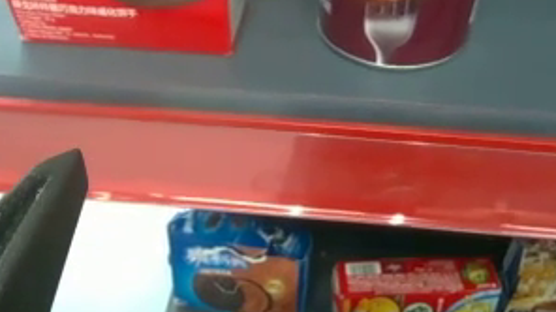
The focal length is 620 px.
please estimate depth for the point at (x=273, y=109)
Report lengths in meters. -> 0.240 meters
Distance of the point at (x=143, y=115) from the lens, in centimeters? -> 24.2 centimeters
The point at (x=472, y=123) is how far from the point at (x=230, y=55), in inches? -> 3.9 inches
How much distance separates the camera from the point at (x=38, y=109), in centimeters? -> 24.6 centimeters
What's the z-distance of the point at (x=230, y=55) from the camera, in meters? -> 0.256 meters
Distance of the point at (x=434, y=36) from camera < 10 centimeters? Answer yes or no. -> no
